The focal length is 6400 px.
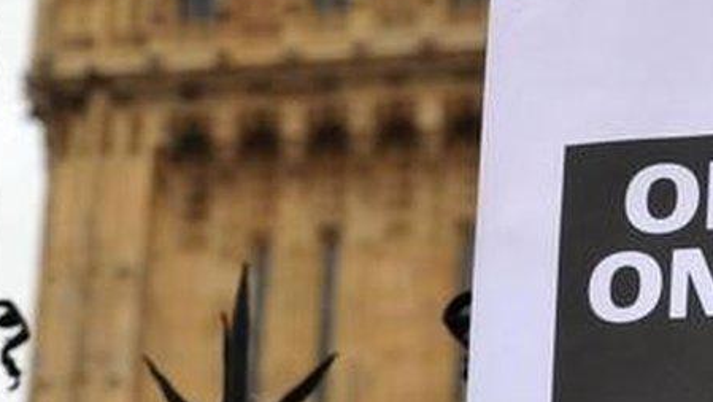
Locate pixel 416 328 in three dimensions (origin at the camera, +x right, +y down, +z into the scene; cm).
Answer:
(52, 110, 5552)

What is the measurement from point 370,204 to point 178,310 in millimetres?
1959

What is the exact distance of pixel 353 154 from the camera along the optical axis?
56671 mm

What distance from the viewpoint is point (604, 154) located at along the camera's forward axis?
1047 cm

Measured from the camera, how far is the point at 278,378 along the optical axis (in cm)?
5524

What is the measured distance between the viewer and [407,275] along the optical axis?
56.2m

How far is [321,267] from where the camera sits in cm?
5638

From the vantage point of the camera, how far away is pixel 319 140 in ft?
186

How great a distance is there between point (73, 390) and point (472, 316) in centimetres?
4569

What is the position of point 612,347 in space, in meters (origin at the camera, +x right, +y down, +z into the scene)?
(0.41, 0.23, 10.26)

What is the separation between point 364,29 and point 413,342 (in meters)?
2.88

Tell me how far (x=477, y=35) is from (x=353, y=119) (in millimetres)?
1381

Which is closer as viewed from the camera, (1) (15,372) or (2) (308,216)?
(1) (15,372)

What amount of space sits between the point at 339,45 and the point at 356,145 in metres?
0.90

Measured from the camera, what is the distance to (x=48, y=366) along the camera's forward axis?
5616 centimetres

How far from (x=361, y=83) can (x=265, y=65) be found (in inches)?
35.0

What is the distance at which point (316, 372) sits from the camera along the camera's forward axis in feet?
35.7

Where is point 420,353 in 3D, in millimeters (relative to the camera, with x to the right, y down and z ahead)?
(552, 1324, 55651)

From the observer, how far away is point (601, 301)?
33.8 ft

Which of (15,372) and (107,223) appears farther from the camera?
(107,223)

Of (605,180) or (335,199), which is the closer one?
(605,180)
